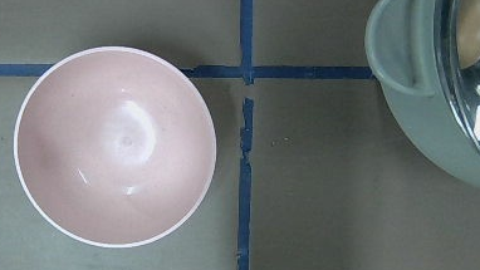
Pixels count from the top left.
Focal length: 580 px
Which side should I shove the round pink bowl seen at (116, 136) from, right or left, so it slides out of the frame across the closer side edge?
right
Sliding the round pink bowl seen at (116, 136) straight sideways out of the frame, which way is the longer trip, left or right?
right
